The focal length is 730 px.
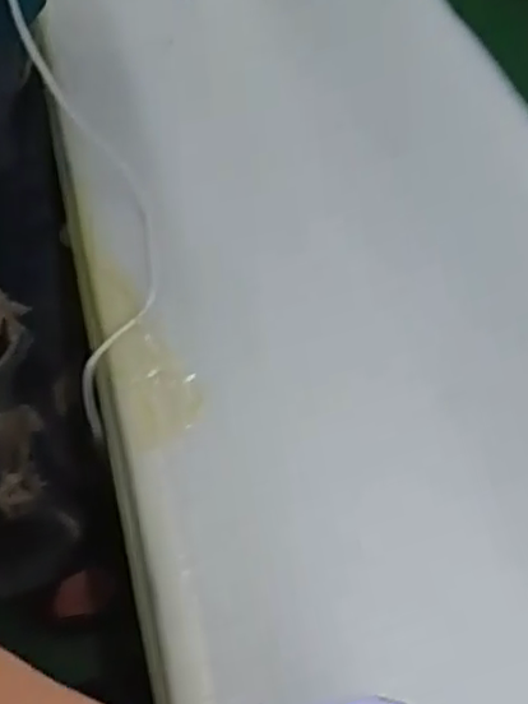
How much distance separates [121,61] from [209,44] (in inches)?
3.07

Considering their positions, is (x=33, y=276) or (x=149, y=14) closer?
(x=149, y=14)

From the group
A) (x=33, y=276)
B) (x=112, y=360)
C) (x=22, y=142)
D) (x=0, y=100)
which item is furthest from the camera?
(x=33, y=276)

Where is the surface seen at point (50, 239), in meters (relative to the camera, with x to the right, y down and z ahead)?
(-0.201, -0.107, 0.687)

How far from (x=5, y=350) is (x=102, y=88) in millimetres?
239

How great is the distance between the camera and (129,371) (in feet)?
1.236

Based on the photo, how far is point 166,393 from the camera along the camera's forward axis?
0.368 metres

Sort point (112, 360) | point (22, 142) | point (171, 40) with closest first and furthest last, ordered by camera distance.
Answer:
1. point (112, 360)
2. point (22, 142)
3. point (171, 40)

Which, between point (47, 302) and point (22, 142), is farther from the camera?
point (47, 302)

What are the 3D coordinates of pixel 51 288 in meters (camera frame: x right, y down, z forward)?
(-0.215, -0.064, 0.740)

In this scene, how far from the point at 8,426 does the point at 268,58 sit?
0.402 metres

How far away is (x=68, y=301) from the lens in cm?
75.9

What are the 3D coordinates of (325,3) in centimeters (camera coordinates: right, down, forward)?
(5.2, -29.5, 59.8)

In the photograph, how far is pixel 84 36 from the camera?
590 mm

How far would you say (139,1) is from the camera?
0.577m

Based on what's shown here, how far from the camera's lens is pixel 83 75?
0.609 meters

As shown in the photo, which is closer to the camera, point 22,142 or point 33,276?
point 22,142

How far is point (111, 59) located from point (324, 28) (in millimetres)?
183

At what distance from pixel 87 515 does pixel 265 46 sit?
0.706 m

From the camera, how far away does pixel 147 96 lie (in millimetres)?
632

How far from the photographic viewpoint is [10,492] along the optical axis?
0.698 meters

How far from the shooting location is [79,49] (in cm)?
59.5

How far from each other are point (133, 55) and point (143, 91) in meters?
0.033
